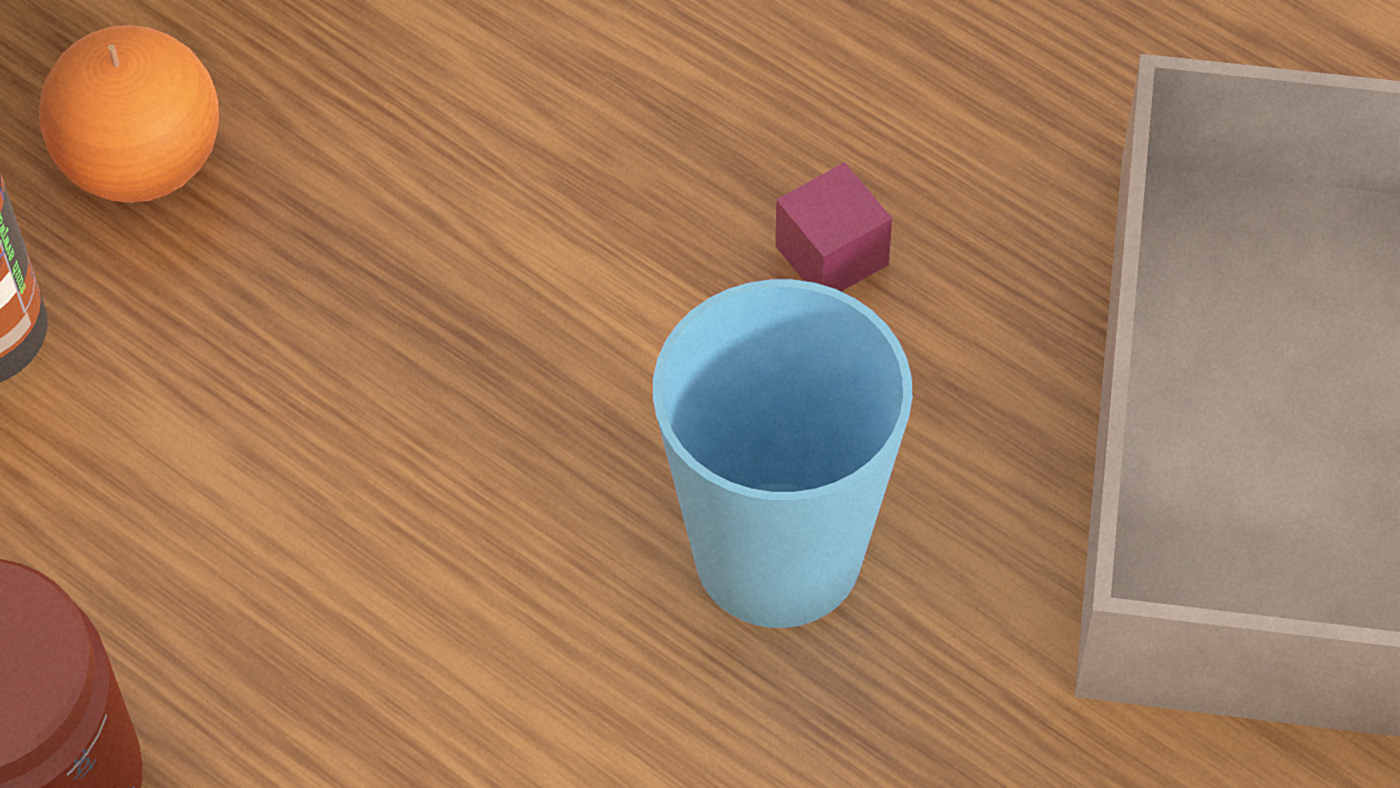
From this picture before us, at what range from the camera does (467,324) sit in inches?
46.77

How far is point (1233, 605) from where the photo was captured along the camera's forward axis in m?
1.120

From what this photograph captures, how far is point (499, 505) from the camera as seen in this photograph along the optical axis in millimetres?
1147

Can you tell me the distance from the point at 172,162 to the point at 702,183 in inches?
7.85

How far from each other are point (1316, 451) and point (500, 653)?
0.302m

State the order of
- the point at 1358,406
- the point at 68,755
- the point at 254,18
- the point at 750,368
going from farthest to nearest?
the point at 254,18 > the point at 1358,406 > the point at 750,368 > the point at 68,755

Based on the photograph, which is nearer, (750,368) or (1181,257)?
(750,368)

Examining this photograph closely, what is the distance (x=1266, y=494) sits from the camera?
114.4 centimetres

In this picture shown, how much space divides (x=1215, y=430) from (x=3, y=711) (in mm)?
442

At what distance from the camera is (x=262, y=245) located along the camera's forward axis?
3.961 ft

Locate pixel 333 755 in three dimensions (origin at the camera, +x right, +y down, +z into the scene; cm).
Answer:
(-12.6, 12.4, 109.6)

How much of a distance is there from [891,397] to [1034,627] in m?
0.115

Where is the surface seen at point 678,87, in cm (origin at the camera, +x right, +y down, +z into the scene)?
(-0.8, -11.9, 124.4)

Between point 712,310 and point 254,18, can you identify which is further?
point 254,18

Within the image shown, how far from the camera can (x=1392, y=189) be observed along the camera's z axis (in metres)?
1.209

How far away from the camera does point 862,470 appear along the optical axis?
1.024 metres

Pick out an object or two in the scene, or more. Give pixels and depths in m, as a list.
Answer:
- cube (833, 230): 1.171 m

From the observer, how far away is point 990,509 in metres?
1.145
